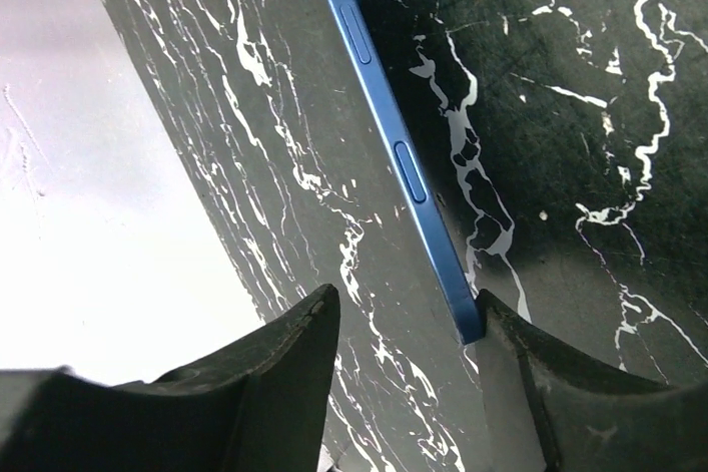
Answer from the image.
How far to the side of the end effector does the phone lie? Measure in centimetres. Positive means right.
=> 0.7
